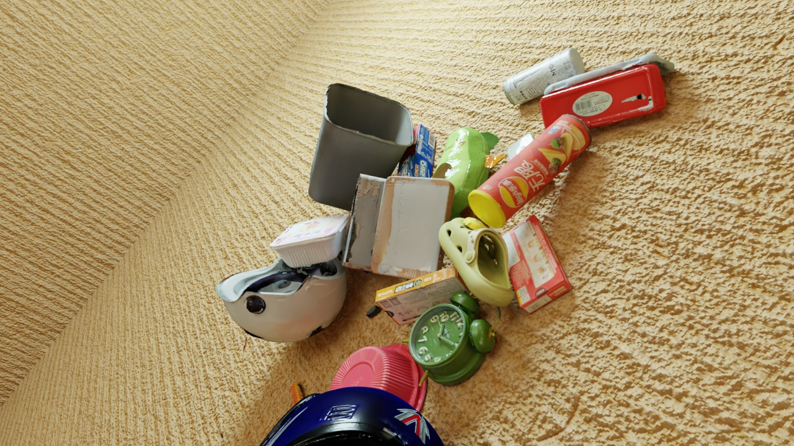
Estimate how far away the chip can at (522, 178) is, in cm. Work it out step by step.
Edges: (477, 217), (582, 120)
Actual size across the view ≈ 22.5 cm
Size in pixels = √((582 - 477)² + (217 - 120)²) = 143 px
Focal length ≈ 570 px
Distance from the camera = focal length · actual size / size in pixels = 570 · 22.5 / 143 = 89.7 cm
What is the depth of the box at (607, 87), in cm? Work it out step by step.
Edges: (540, 107), (674, 70)
Actual size across the view ≈ 22.8 cm
Size in pixels = √((674 - 540)² + (107 - 70)²) = 139 px
Distance from the camera = focal length · actual size / size in pixels = 570 · 22.8 / 139 = 93.5 cm
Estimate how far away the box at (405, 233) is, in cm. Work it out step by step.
Edges: (409, 176), (388, 276)
Actual size across the view ≈ 18.4 cm
Size in pixels = √((409 - 388)² + (276 - 176)²) = 102 px
Distance from the camera = focal length · actual size / size in pixels = 570 · 18.4 / 102 = 102.8 cm
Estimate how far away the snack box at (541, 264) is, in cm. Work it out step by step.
Edges: (513, 227), (549, 302)
Actual size across the view ≈ 12.6 cm
Size in pixels = √((549 - 513)² + (302 - 227)²) = 83 px
Distance from the camera = focal length · actual size / size in pixels = 570 · 12.6 / 83 = 86.5 cm
